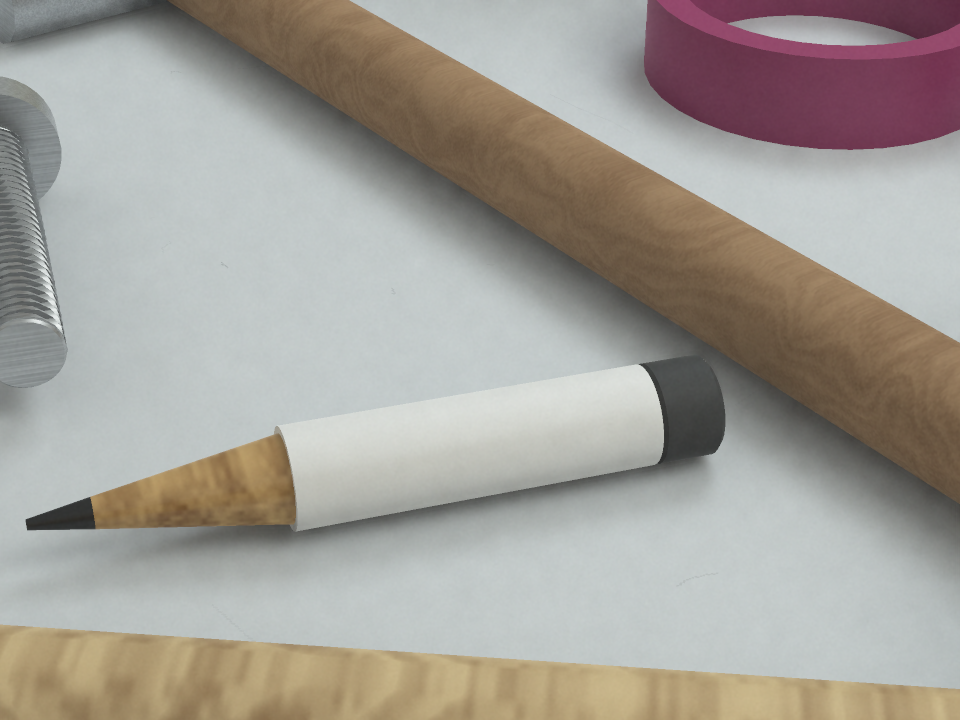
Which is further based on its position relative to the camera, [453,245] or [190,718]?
[453,245]

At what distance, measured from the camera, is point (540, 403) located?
1.096ft

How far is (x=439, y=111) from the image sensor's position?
428mm

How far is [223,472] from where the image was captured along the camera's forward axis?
12.66 inches

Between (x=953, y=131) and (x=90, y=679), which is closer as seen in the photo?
(x=90, y=679)

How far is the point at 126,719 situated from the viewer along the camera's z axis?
0.262 metres

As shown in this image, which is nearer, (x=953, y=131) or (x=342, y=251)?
(x=342, y=251)

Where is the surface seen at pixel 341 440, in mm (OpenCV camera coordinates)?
(-24, 14, 324)

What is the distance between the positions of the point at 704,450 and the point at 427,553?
0.184 feet

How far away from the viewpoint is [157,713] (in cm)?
26.2

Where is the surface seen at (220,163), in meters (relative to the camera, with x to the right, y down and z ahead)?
(-0.063, -0.047, 0.451)

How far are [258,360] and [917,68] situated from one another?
0.181 m

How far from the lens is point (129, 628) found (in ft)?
1.019

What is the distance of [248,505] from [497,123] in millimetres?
130

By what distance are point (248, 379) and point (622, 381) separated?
8.0cm

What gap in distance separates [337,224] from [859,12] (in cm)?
18.3

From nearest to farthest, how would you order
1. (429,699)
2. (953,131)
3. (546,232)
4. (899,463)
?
(429,699), (899,463), (546,232), (953,131)

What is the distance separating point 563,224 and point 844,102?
95 mm

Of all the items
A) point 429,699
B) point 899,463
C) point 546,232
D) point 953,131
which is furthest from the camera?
point 953,131

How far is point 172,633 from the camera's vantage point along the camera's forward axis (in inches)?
12.19

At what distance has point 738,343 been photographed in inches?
14.31

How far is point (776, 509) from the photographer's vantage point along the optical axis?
339 mm

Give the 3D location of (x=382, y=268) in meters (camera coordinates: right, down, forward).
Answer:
(-0.021, -0.020, 0.410)
